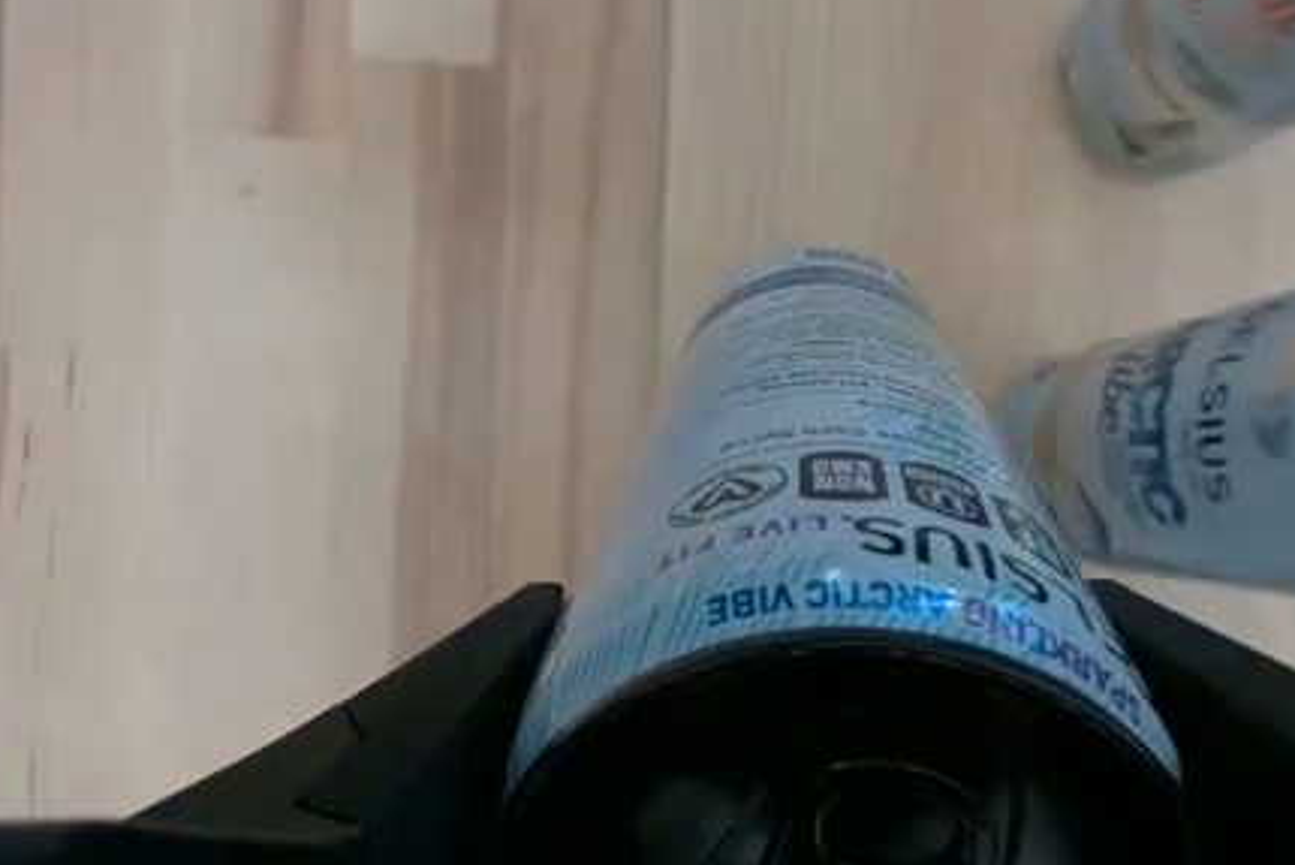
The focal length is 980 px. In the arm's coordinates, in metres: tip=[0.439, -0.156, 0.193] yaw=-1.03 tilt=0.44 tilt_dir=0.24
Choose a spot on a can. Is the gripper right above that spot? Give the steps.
Can: at (847, 761)
Spot straight below the gripper: (832, 619)
Gap right in the picture ≈ -0.008 m
Gap up in the picture ≈ -0.006 m
Picture right, in the arm's axes = (cos(yaw), sin(yaw)) = (cos(-1.03), sin(-1.03)) = (0.515, -0.857)
Picture up, in the arm's axes = (-sin(yaw), cos(yaw)) = (0.857, 0.515)
Move = gap right * picture right + gap up * picture up = -0.008 * (0.515, -0.857) + (-0.006) * (0.857, 0.515) = (-0.009, 0.004) m
New position = tip + move = (0.439, -0.156) + (-0.009, 0.004) = (0.430, -0.152) m
Length of the move = sqrt((-0.009)^2 + 0.004^2) = 0.010 m
Lined up (within 0.02 m)? 0.010 < 0.02, so yes
